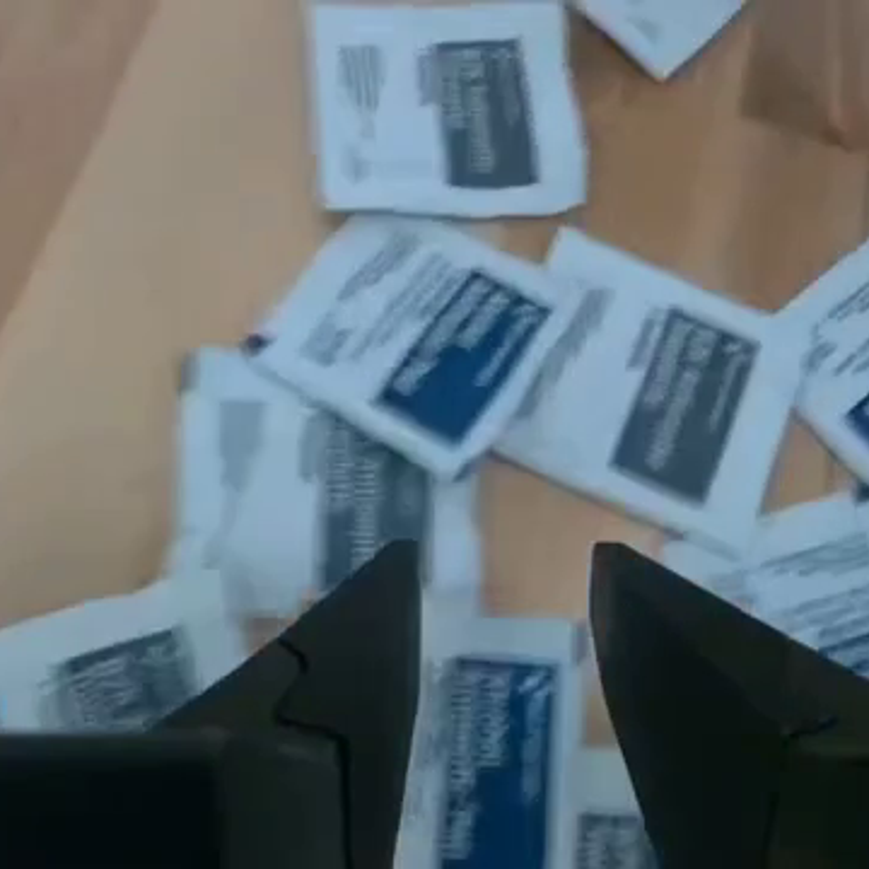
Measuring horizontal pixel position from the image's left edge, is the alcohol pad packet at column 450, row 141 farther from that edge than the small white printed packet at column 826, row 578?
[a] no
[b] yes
a
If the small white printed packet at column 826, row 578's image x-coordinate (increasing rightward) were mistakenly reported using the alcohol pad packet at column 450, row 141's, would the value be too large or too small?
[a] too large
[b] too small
b
